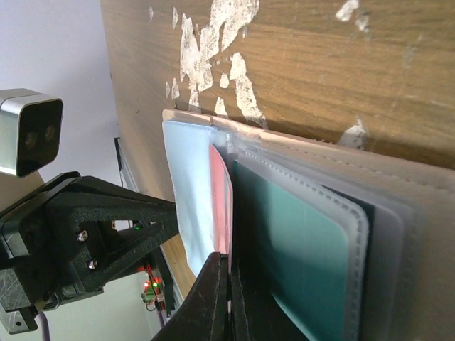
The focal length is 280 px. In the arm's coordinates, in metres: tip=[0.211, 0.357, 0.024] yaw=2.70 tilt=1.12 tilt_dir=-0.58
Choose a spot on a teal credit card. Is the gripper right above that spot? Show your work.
Teal credit card: pixel (299, 245)
Going straight down, the gripper lands at: (257, 258)
Offset right in the picture ≈ 0.021 m
Offset up in the picture ≈ 0.017 m
Picture right, in the arm's axes = (cos(yaw), sin(yaw)) = (cos(2.70), sin(2.70)) = (-0.904, 0.427)
Picture up, in the arm's axes = (-sin(yaw), cos(yaw)) = (-0.427, -0.904)
Move = offset right * picture right + offset up * picture up = 0.021 * (-0.904, 0.427) + 0.017 * (-0.427, -0.904) = (-0.026, -0.006) m
New position = tip + move = (0.211, 0.357) + (-0.026, -0.006) = (0.185, 0.351) m
Distance to move = sqrt((-0.026)^2 + (-0.006)^2) = 0.027 m
Lined up (within 0.02 m)? 0.027 >= 0.02, so no
